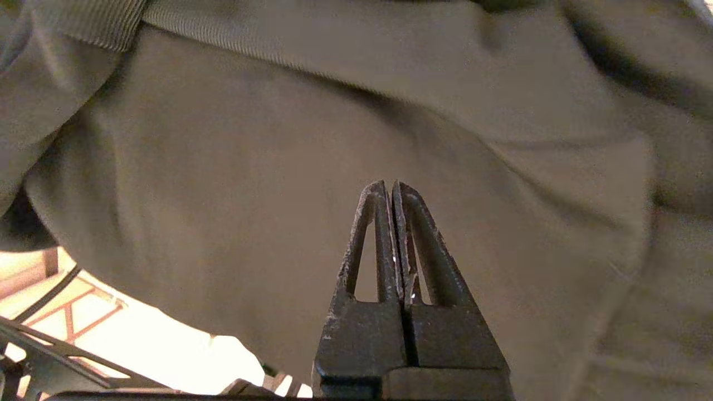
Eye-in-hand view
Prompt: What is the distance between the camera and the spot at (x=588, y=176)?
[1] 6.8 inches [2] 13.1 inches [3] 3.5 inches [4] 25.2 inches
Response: [1] 6.8 inches

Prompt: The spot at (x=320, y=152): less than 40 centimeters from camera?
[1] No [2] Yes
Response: [2] Yes

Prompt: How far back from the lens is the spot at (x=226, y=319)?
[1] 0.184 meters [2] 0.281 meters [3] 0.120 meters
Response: [2] 0.281 meters

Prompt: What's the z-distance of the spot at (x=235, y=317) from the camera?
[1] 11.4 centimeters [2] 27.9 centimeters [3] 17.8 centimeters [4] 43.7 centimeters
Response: [2] 27.9 centimeters

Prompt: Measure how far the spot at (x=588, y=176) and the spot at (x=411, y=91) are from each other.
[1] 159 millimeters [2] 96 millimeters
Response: [2] 96 millimeters

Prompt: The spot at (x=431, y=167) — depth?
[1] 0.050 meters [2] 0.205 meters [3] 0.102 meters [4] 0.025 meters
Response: [2] 0.205 meters

